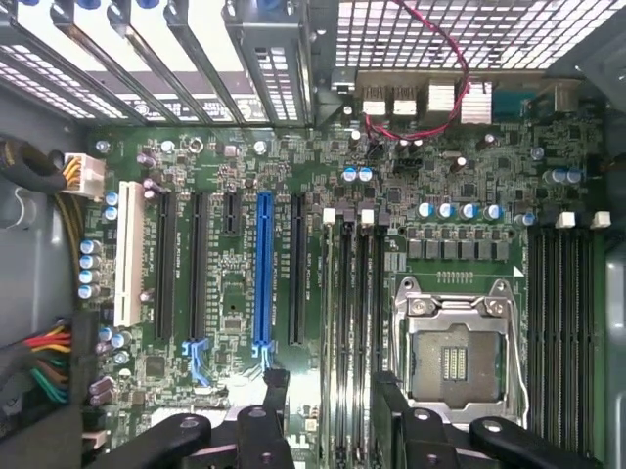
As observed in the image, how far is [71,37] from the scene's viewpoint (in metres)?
0.14

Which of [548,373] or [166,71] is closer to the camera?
[166,71]

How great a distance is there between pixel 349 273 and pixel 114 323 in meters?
0.14

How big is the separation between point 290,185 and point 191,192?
2.42 inches

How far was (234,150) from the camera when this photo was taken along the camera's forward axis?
0.788 ft

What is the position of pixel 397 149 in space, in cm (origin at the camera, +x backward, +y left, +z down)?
(-23.3, -5.2, -5.5)

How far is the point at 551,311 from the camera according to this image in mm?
227

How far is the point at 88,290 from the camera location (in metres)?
0.23

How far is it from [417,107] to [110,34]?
6.38 inches

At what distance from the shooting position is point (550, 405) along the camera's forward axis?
0.23 metres

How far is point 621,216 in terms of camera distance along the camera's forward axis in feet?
0.73

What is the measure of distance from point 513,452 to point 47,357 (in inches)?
8.71

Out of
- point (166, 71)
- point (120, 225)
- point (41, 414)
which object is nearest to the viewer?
point (166, 71)

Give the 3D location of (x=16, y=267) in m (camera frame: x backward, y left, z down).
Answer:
(-0.198, 0.154, 0.015)

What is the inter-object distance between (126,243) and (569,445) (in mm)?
288

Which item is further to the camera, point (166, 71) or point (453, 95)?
point (453, 95)

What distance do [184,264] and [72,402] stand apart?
0.10m

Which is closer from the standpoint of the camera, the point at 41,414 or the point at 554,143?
the point at 41,414

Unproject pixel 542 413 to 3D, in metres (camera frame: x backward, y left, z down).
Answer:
(-0.228, -0.138, 0.105)

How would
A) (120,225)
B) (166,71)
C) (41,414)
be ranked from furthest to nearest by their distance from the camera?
(120,225) → (41,414) → (166,71)

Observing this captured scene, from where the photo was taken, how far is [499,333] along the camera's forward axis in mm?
229

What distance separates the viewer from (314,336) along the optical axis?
0.768 feet

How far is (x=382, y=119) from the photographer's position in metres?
0.23
